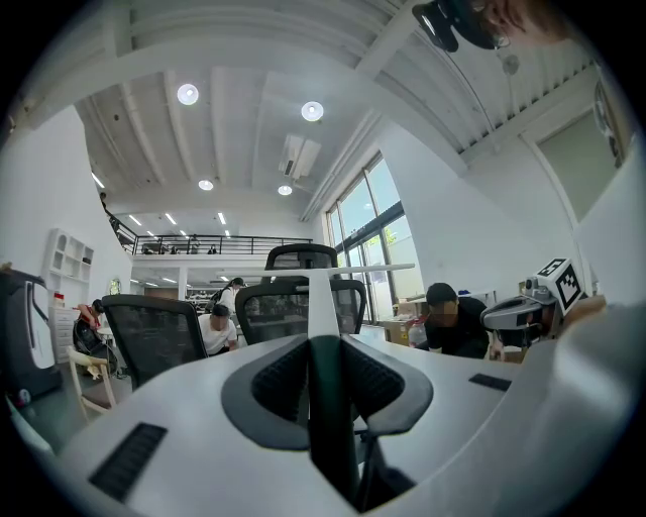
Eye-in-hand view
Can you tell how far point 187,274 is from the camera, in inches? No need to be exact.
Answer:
Roughly 166 inches from the viewpoint.
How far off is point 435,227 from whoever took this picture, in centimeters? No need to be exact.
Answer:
Its depth is about 211 centimeters.
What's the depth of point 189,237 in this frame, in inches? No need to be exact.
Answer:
I'd say 175 inches.
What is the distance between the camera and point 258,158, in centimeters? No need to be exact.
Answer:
It's about 421 centimeters away.
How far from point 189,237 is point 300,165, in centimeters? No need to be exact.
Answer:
They're about 465 centimeters apart.
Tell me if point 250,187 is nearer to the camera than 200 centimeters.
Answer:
no
